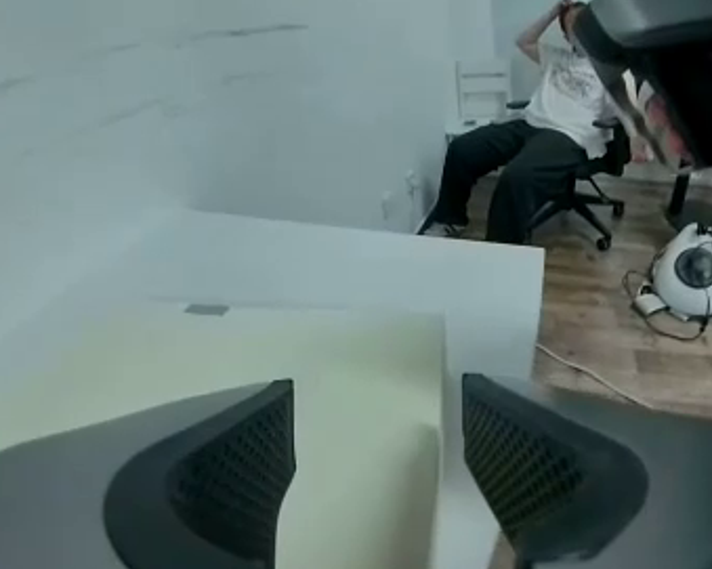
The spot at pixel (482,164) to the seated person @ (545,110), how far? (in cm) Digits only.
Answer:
37.7
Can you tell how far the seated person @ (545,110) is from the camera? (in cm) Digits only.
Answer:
106.6
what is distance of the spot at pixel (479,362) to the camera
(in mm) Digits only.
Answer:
221
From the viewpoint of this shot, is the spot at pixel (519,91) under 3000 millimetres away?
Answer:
Yes
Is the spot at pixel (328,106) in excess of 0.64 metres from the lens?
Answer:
Yes
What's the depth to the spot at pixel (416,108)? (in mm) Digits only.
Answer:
1361
